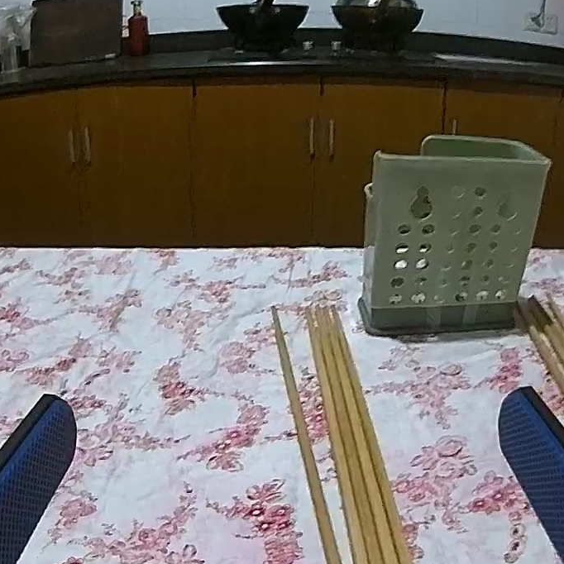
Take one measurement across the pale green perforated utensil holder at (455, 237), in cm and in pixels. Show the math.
True size ≈ 15.9 cm
Edge pixels: (448, 333), (460, 136)
Size in the image = √((460 - 448)² + (333 - 136)²) = 197 px
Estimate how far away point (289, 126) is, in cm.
150.9
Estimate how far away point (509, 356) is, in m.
0.361
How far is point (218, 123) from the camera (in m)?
1.504
